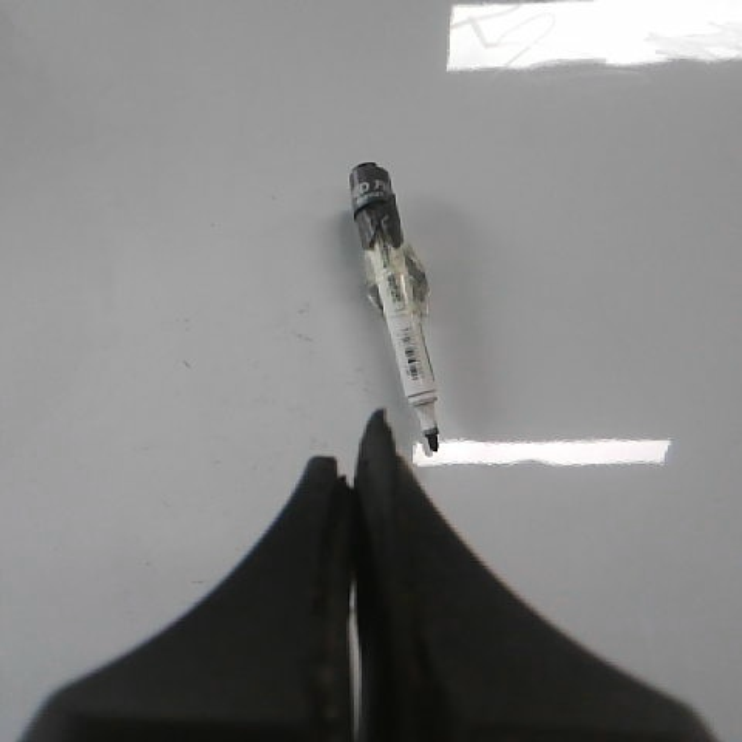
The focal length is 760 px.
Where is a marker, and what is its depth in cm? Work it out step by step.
Position in the image: (393, 306)
Edge pixels: (366, 162), (438, 450)
Apparent size = sqrt((438 - 366)^2 + (450 - 162)^2) = 297 px
Physical size: about 13.7 cm
Distance = focal length * physical size / apparent size = 760 * 13.7 / 297 = 35.1 cm
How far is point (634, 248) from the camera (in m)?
0.375
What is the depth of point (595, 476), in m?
0.350
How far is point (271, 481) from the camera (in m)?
0.350
